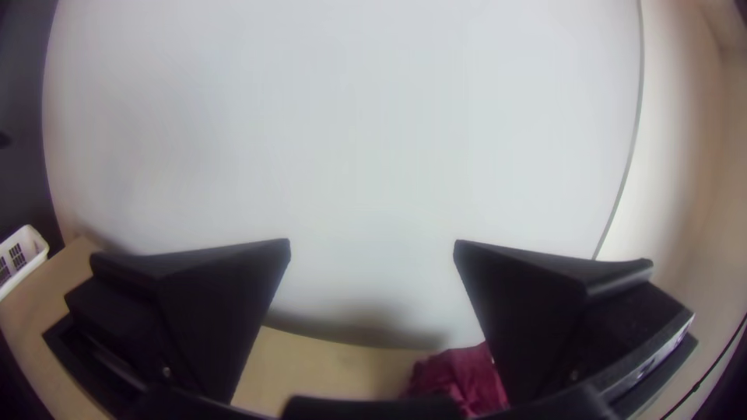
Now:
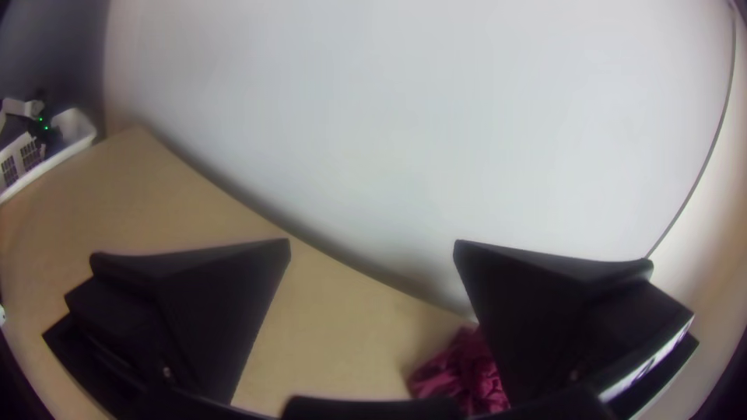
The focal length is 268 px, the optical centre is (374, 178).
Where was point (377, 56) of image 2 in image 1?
[247, 121]
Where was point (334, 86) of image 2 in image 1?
[222, 162]
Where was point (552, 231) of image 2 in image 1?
[489, 234]
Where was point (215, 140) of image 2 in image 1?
[149, 236]
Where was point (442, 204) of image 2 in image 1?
[357, 246]
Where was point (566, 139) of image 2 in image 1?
[461, 136]
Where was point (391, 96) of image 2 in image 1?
[270, 156]
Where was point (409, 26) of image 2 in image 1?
[266, 82]
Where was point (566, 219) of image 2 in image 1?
[499, 217]
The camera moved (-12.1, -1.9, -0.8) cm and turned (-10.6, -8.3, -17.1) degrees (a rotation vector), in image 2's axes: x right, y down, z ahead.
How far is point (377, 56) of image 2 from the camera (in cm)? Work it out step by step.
In image 1: (247, 121)
Lens distortion: too large to triangulate
Estimated depth ≈ 44.3 cm
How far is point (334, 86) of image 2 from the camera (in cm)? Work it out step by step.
In image 1: (222, 162)
Lens distortion: too large to triangulate
Estimated depth ≈ 49.1 cm
